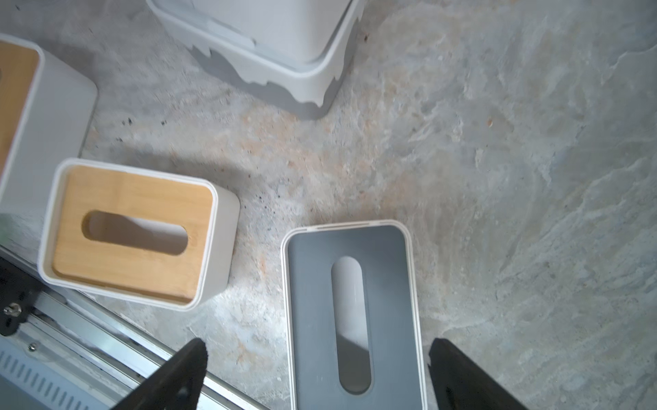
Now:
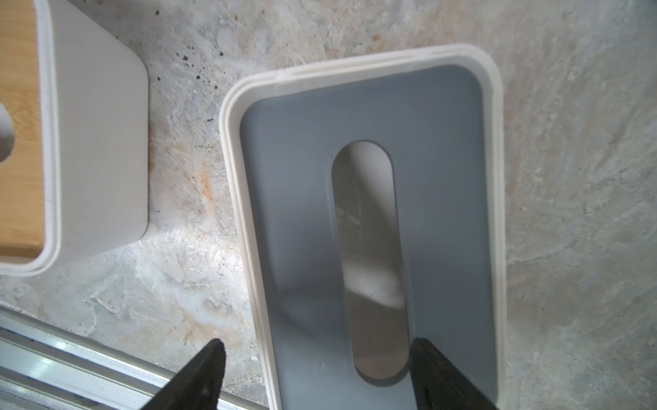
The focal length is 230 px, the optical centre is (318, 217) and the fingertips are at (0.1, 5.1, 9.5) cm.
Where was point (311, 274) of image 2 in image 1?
[318, 324]
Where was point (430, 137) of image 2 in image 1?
[380, 258]
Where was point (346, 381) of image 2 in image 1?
[335, 392]
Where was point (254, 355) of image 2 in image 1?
[279, 377]
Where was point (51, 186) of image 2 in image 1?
[203, 270]
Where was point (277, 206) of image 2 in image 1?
[303, 286]
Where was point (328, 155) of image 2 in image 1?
[330, 262]
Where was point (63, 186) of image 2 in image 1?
[206, 269]
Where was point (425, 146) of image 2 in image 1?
[377, 262]
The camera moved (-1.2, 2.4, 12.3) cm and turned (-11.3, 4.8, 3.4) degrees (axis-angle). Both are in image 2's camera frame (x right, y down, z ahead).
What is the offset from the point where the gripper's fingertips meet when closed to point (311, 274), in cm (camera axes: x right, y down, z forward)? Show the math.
Match in image 1: (318, 324)
Lens distortion: small
Without the rotation = (318, 324) rotated by (11.3, -4.8, -3.4) degrees = (304, 273)
Parallax in x = 304 - 311 = -7 px, too small to triangulate
Estimated depth ≈ 11.7 cm
Right of the camera ≈ -0.3 cm
Down from the camera ≈ 2.7 cm
From the fingertips = (right, down, depth) - fingertips = (-0.3, 2.7, 11.7) - (0.1, 5.1, 9.5) = (-0.4, -2.4, 2.2) cm
Between the fingers? no
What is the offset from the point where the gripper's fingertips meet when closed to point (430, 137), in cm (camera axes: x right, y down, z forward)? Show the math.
Match in image 1: (380, 258)
Lens distortion: small, but non-square pixels can throw off triangulation
Estimated depth ≈ 10.6 cm
Right of the camera ≈ 5.2 cm
Down from the camera ≈ -3.4 cm
From the fingertips = (right, down, depth) - fingertips = (5.2, -3.4, 10.6) - (0.1, 5.1, 9.5) = (5.1, -8.5, 1.1) cm
Between the fingers? no
